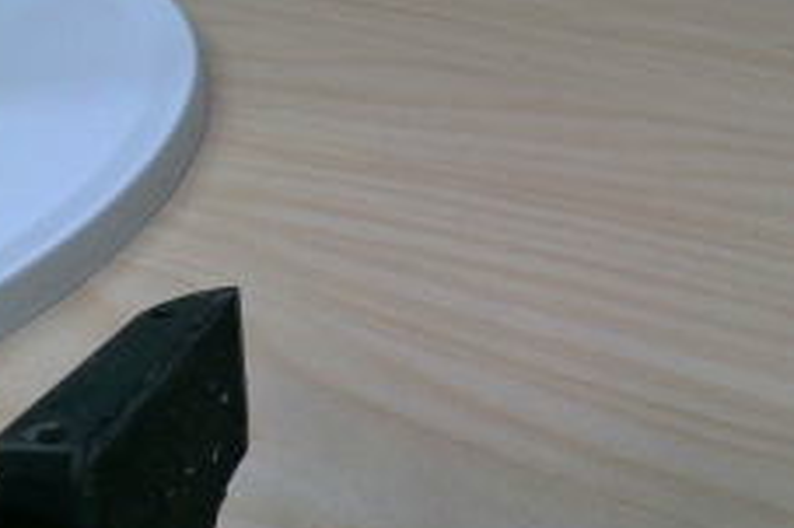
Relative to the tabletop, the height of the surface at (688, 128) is 0.0 inches.
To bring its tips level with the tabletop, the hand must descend 1.5 inches.
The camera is 4.8 inches above the tabletop.
